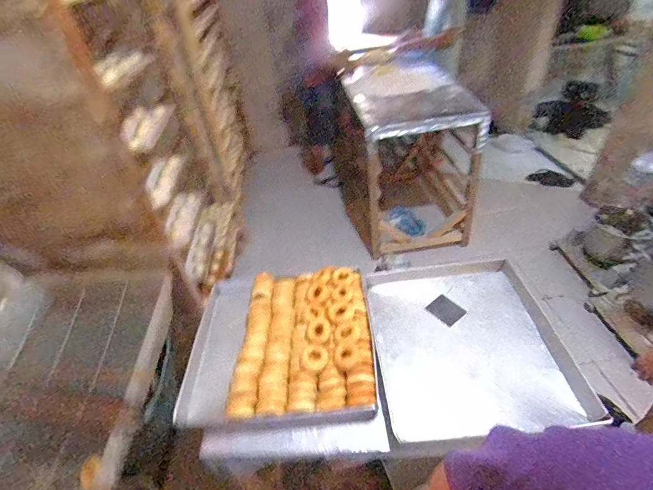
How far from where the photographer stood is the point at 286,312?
1084 mm

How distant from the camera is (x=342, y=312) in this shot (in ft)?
3.346

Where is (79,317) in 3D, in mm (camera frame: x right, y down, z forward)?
(-785, 229, 1126)

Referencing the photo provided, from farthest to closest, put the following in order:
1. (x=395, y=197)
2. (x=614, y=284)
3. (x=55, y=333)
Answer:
1. (x=395, y=197)
2. (x=614, y=284)
3. (x=55, y=333)

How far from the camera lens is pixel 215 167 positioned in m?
2.048

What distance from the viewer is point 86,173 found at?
1.133m

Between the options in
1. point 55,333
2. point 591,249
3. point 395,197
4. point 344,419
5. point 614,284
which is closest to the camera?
point 344,419

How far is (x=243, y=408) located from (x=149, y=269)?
68.4 cm

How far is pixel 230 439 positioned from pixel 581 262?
85.41 inches

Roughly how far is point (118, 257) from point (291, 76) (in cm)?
188.9

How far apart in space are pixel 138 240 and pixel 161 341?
1.256ft

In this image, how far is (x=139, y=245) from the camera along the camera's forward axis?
1268 millimetres

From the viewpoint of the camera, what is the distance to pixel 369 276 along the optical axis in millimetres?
1174

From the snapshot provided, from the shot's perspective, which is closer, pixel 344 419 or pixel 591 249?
pixel 344 419

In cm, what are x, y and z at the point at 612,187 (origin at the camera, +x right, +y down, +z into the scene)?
(144.5, -28.8, 178.9)

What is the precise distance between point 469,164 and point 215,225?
4.876 feet

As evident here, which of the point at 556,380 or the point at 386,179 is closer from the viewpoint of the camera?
the point at 556,380

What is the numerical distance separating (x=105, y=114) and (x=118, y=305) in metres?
0.586

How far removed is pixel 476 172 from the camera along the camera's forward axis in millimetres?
2098

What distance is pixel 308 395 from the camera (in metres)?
0.874

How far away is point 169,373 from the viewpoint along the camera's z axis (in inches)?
44.23

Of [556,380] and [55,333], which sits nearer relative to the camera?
[556,380]

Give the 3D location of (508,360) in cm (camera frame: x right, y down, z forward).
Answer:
(49.1, 31.2, 95.6)
